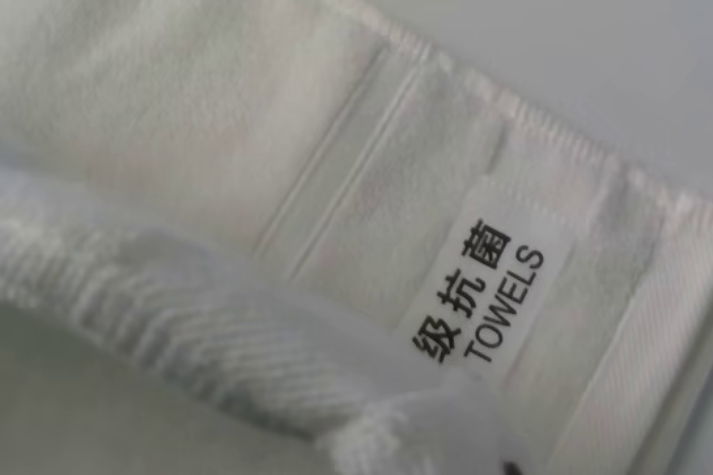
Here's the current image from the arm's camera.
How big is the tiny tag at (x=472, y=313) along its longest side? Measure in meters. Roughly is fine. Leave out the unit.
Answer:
0.05
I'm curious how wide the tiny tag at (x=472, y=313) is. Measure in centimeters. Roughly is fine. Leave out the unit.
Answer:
3
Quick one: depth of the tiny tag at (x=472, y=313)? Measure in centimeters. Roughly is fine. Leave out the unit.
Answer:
20
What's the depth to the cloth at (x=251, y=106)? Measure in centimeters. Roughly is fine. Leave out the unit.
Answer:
21
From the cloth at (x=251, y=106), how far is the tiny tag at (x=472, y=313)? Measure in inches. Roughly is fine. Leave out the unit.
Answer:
3
